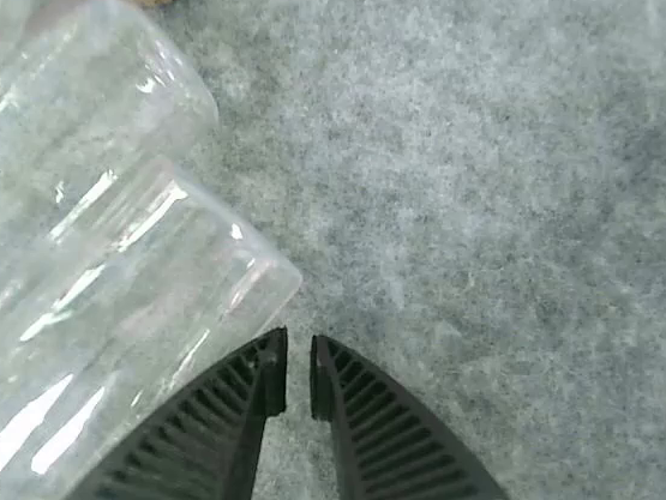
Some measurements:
(1) I want to know how far pixel <163, 227> is from the camera. In centimetres, please.
Solution: Approximately 14.0 centimetres
(2) If you measured straight from pixel <217, 323> to pixel <102, 36> with a ruler, what would you get? In centimetres, please.
Solution: Approximately 8.4 centimetres
(3) How far apart are pixel <312, 134> and pixel <213, 338> in real space, point to point? In centimetres, please.
Solution: Approximately 5.9 centimetres
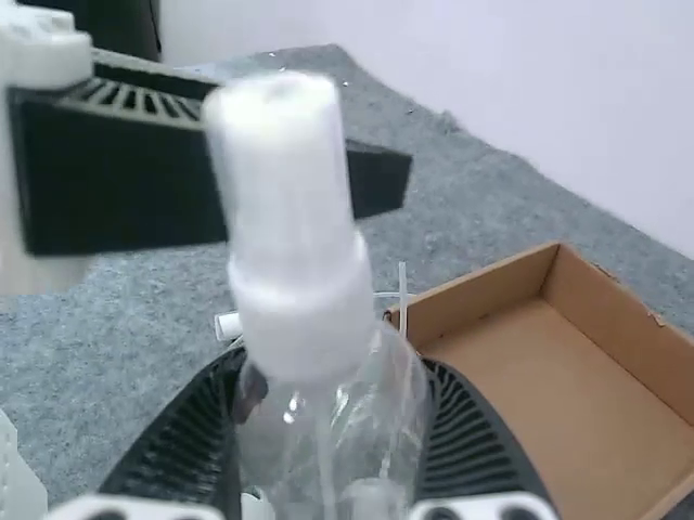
(4) I want to know how far pixel <675, 339> is from the camera. In centimetres, please.
Solution: Approximately 30.1 centimetres
(5) If you measured straight from pixel <28, 190> to pixel <28, 350> with a ruler, what would you get? In centimetres, please.
Solution: Approximately 27.7 centimetres
(6) How far apart are pixel <601, 334> and pixel <523, 42> in real space, point to point? In centimetres, please.
Solution: Approximately 30.2 centimetres
